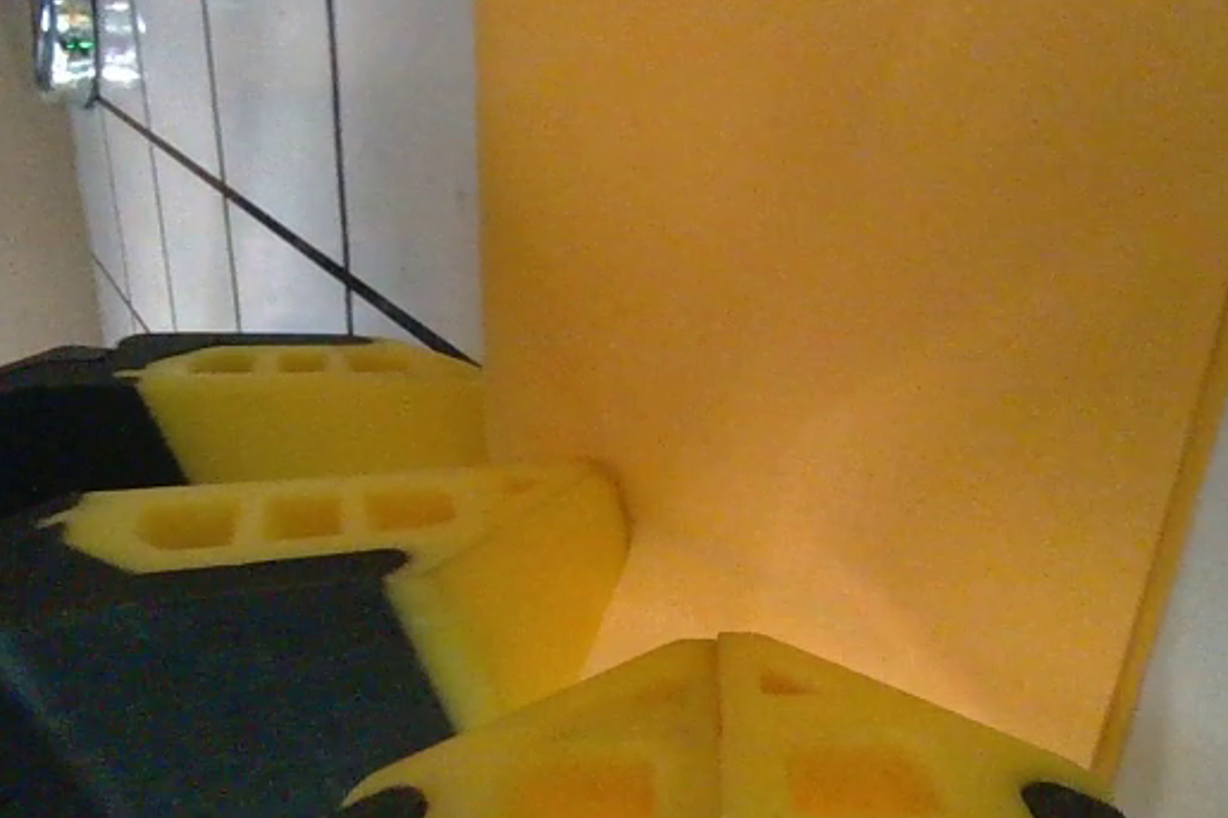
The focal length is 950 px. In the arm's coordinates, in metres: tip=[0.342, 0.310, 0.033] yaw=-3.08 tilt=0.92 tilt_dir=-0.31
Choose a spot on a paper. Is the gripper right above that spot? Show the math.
Paper: pixel (888, 187)
Spot straight below the gripper: (847, 626)
Error right in the picture: about 0.007 m
Error up in the picture: about 0.048 m
Picture right, in the arm's axes = (cos(yaw), sin(yaw)) = (cos(-3.08), sin(-3.08)) = (-0.998, -0.062)
Picture up, in the arm's axes = (-sin(yaw), cos(yaw)) = (0.062, -0.998)
Move = error right * picture right + error up * picture up = 0.007 * (-0.998, -0.062) + 0.048 * (0.062, -0.998) = (-0.004, -0.048) m
Goal = tip + move = (0.342, 0.310) + (-0.004, -0.048) = (0.338, 0.262) m
Distance to move = sqrt((-0.004)^2 + (-0.048)^2) = 0.048 m
Lined up (within 0.02 m)? 0.048 >= 0.02, so no
